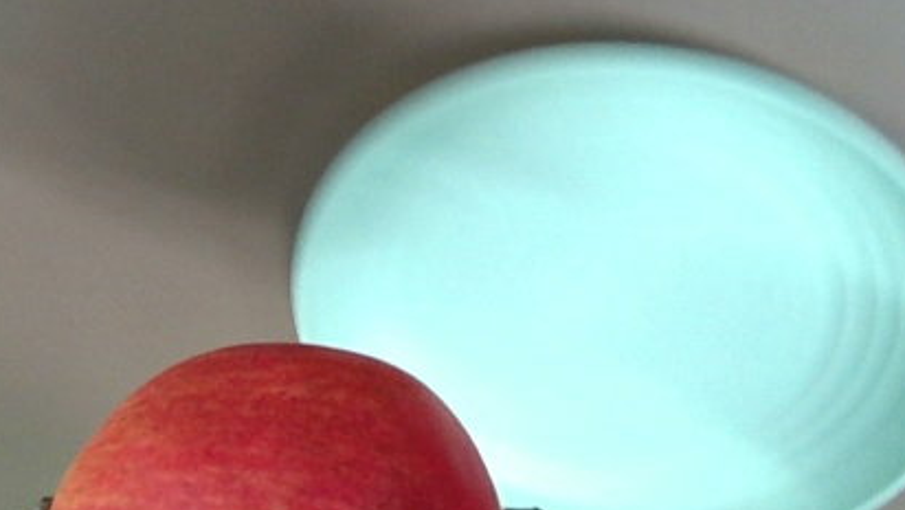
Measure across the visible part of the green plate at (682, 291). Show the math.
True span ≈ 21.2 cm
Opposite edges: (417, 92), (898, 489)
Span in pixels = sqrt((898 - 417)^2 + (489 - 92)^2) = 624 px
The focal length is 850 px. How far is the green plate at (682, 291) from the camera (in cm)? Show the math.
Distance = focal length * true span / span in pixels = 850 * 21.2 / 624 = 28.9 cm
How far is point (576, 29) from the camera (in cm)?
26.1
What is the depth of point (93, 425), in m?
0.458
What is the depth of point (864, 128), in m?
0.245
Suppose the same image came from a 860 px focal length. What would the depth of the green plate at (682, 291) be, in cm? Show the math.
Distance = focal length * true span / span in pixels = 860 * 21.2 / 624 = 29.2 cm
